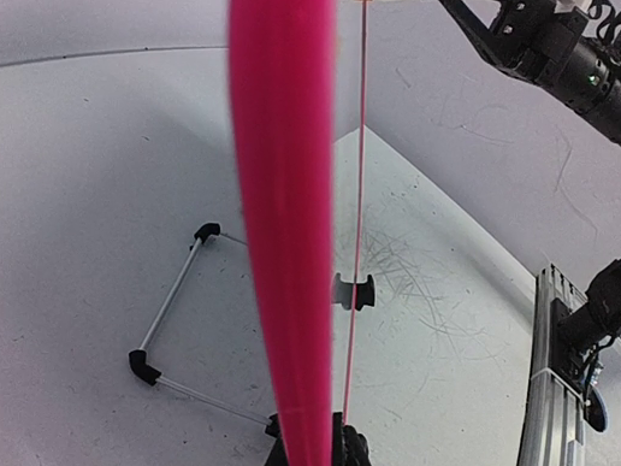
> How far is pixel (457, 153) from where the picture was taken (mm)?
Approx. 711 mm
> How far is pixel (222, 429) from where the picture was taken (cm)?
Approx. 24.2 cm
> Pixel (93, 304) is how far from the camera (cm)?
Approx. 25.4 cm
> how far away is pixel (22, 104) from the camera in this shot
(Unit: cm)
Approx. 34.2 cm
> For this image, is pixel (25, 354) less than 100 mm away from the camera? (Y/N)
N
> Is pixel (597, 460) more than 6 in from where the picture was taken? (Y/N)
Y
